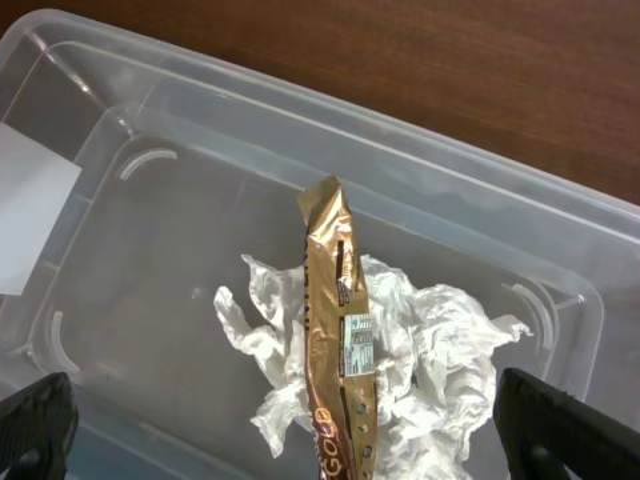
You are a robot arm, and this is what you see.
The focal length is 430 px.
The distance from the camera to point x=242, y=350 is 9.2 inches.
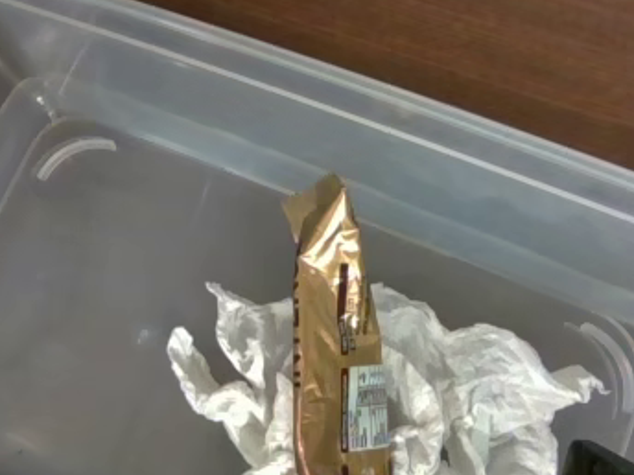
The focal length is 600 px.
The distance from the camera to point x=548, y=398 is 9.0 inches.
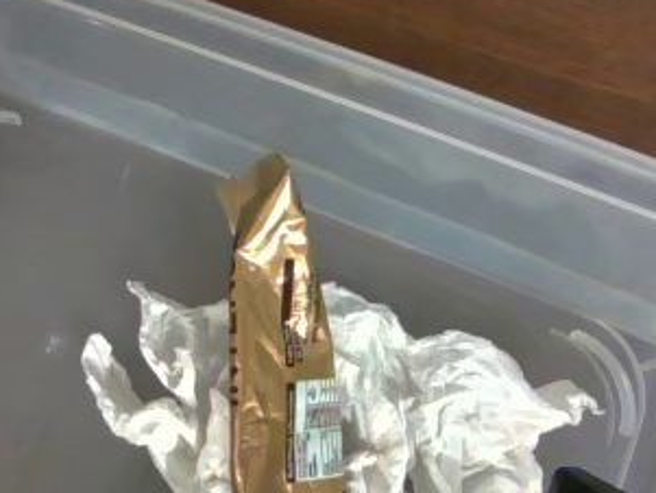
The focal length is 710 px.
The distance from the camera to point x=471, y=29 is 11.6 inches.
